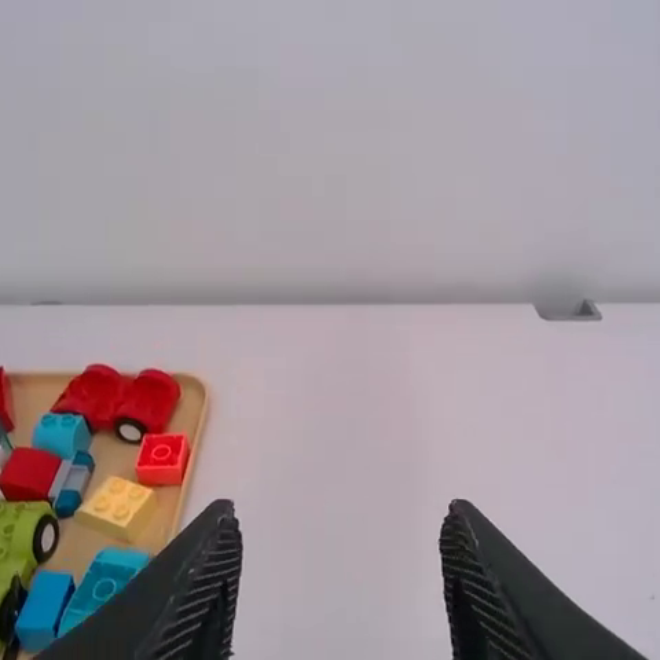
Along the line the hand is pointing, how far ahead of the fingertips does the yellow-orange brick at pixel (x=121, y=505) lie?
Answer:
~20.1 cm
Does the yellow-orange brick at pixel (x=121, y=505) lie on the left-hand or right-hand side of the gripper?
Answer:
Left
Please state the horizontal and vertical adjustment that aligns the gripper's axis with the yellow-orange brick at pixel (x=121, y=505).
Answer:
14.4 cm to the left; 18.7 cm down
